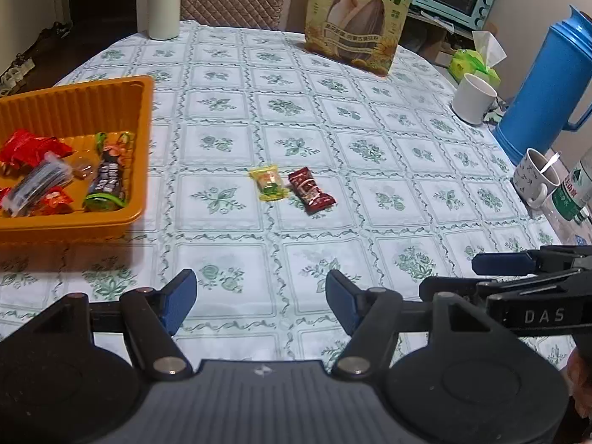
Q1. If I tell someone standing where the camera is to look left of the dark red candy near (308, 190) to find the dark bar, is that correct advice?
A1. Yes.

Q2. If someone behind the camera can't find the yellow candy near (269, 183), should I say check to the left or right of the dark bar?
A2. Right.

